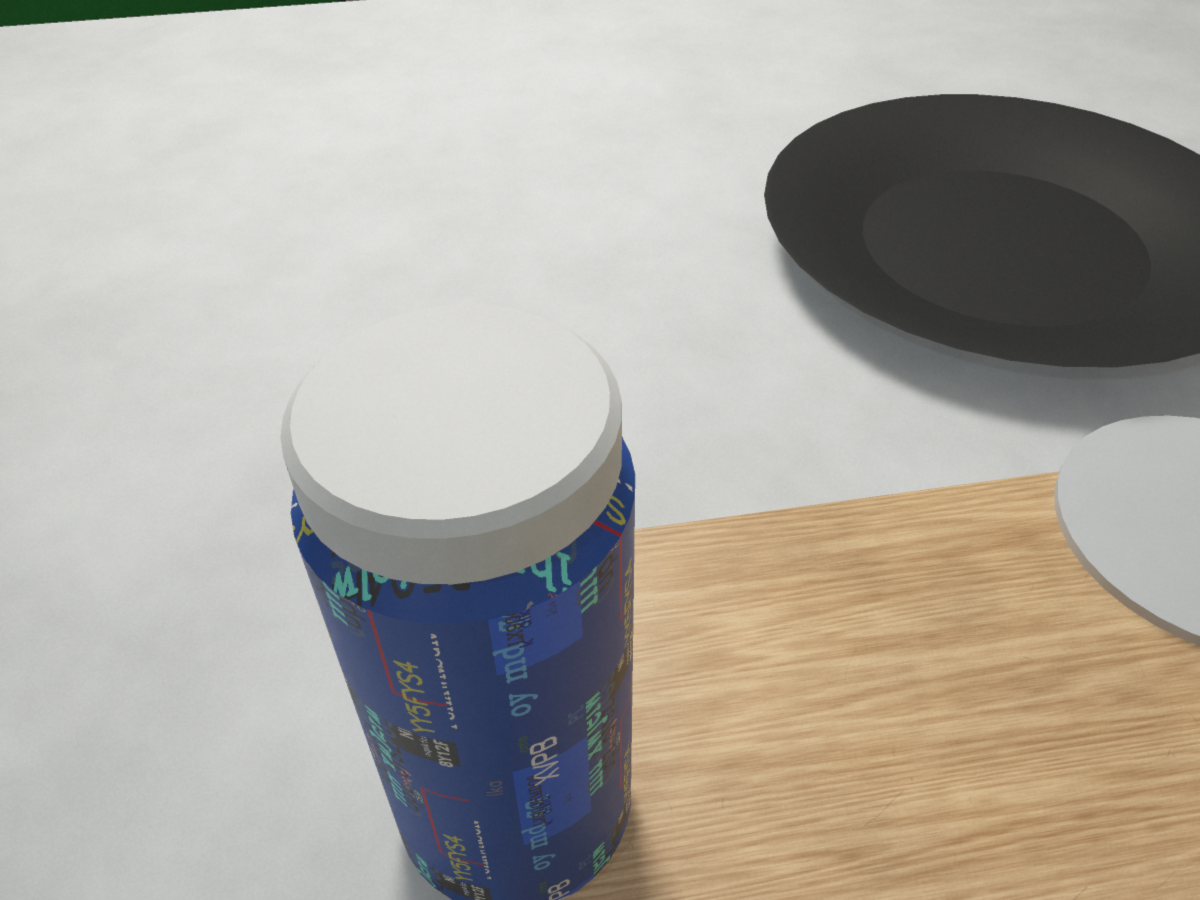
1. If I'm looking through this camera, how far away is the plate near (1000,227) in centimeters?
approx. 45.7 centimetres
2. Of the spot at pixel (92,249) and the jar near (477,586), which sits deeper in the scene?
the spot at pixel (92,249)
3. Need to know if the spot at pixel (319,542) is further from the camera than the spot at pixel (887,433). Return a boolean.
false
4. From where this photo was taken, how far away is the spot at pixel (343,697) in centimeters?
approx. 29.5 centimetres
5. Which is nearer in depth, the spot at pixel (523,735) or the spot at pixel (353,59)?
the spot at pixel (523,735)
